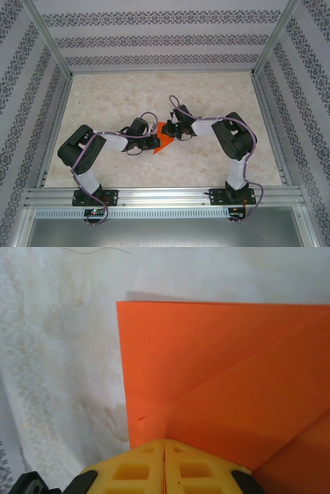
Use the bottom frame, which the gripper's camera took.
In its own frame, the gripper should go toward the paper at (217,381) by 1.6 cm to the right and 4.1 cm up.
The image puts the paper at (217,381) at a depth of 6.6 cm.
